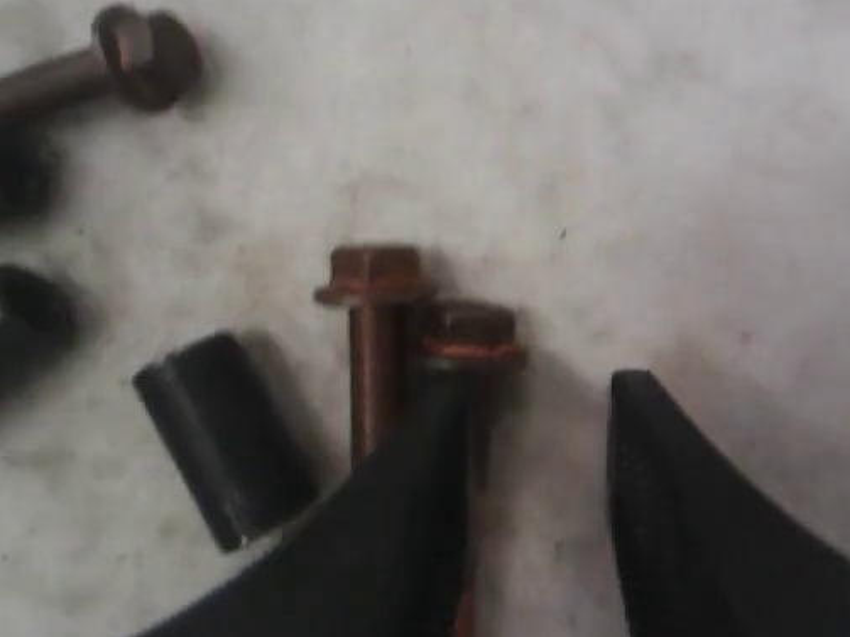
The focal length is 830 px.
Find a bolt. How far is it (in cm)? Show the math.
Pixel: (142, 58)
Endpoints: (36, 64), (200, 54)
Apparent span = √((200 - 36)² + (64 - 54)²) = 164 px
Actual span ≈ 2.9 cm
Depth = focal length · actual span / apparent span = 830 · 2.9 / 164 = 14.7 cm
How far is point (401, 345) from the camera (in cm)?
13.7
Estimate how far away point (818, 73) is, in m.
0.147
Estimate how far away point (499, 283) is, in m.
0.149
